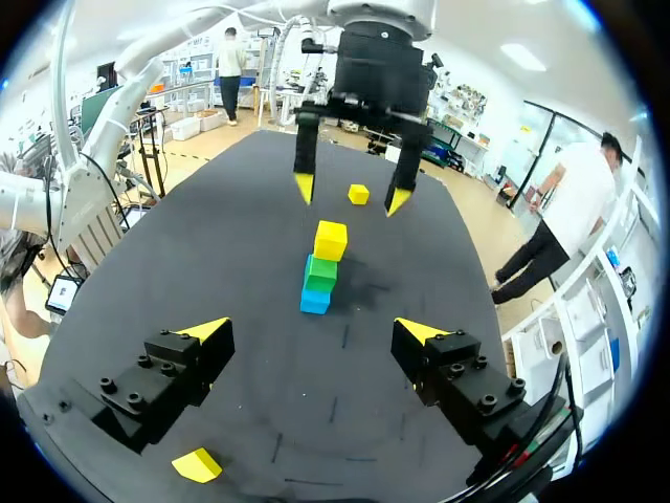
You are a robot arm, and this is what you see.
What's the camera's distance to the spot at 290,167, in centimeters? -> Around 51.3 cm.
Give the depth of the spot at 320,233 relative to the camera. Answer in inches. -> Around 9.0 in.
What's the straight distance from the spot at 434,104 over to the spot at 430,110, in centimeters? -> Around 15.2 cm.
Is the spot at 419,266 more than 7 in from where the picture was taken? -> Yes.
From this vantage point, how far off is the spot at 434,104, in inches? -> Around 112.7 in.
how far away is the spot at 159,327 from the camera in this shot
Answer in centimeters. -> Around 19.7 cm.
